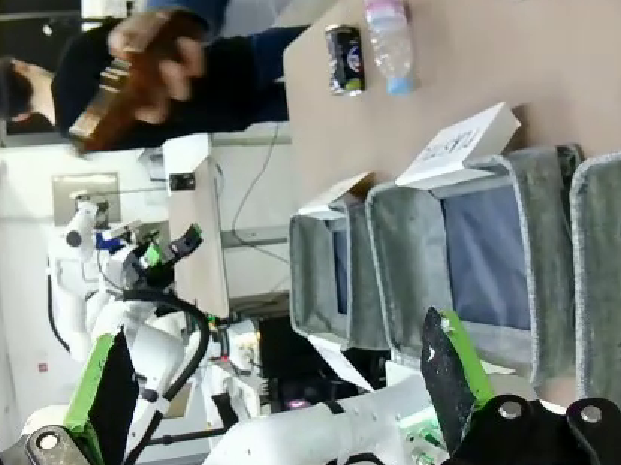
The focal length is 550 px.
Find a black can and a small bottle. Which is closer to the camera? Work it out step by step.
Black can: at (341, 39), depth: about 85.5 cm
Small bottle: at (385, 11), depth: about 71.1 cm
Depths: 71.1 < 85.5
Closer: small bottle
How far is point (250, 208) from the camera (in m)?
3.27
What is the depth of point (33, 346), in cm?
501.4
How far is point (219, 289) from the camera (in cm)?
198.1
